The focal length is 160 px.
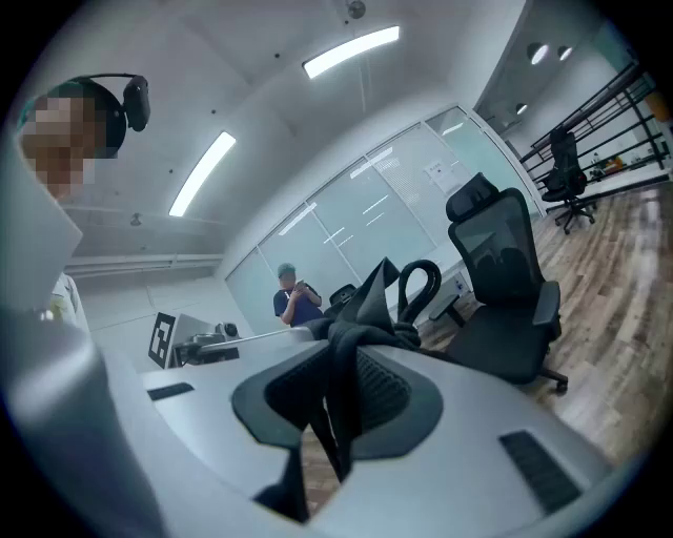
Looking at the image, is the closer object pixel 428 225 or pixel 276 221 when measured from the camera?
pixel 428 225

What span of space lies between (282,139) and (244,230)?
5.451ft

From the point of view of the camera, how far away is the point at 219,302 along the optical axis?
2.456 metres

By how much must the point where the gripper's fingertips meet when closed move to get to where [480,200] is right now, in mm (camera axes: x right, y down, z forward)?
(736, -395, 533)

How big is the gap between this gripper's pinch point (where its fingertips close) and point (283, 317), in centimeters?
158.2

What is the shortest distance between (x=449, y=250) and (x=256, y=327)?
313.4 cm

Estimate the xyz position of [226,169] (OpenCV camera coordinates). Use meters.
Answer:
(-1.710, -1.430, 1.855)

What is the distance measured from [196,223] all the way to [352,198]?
2.575 metres

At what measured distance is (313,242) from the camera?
2230 millimetres

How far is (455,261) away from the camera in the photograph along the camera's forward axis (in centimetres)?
97.5

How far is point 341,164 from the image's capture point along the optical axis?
6.793ft

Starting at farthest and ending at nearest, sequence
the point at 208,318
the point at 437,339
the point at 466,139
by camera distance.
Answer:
the point at 208,318, the point at 466,139, the point at 437,339

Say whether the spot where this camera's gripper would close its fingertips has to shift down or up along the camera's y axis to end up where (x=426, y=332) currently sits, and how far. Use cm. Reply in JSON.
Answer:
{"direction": "down", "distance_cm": 75.1}

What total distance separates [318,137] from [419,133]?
1.520 meters

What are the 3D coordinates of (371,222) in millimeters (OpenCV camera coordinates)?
(404, -568, 2034)

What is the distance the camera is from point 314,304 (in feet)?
5.412

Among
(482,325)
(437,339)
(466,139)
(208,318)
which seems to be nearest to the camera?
(482,325)

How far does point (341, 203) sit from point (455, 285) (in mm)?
1877

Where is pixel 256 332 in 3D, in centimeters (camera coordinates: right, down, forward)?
(-156.7, 124.5, 259.5)

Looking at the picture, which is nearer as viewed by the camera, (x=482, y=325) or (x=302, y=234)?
(x=482, y=325)

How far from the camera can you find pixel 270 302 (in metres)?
2.463

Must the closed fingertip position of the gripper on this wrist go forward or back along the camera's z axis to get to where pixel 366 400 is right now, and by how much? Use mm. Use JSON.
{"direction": "back", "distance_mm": 24}

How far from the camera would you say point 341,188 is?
2097 mm

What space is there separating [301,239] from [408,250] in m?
1.501

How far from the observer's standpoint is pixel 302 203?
2233 mm

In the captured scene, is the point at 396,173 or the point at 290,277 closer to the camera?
the point at 290,277

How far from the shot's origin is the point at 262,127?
5.632ft
